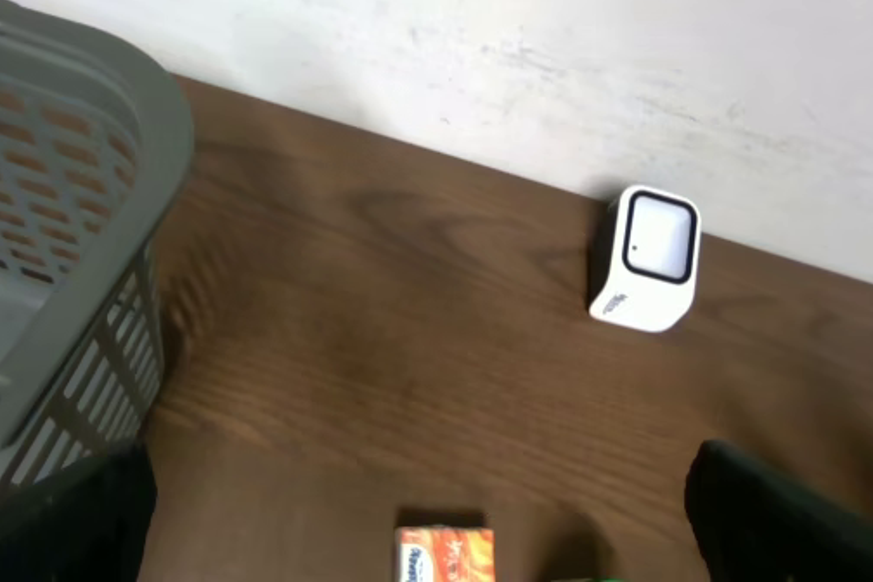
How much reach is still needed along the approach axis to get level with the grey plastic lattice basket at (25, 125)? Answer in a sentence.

Along the gripper's pointing direction, the grey plastic lattice basket at (25, 125) lies ahead of the fingertips by 22.3 cm.

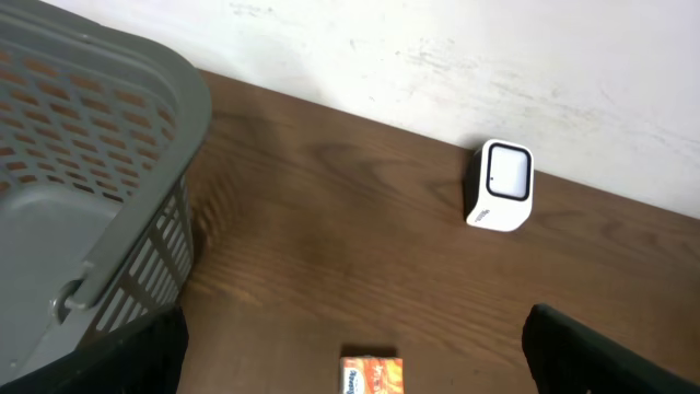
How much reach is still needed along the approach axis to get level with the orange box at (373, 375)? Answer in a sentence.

Along the gripper's pointing direction, the orange box at (373, 375) lies ahead of the fingertips by 20.3 cm.

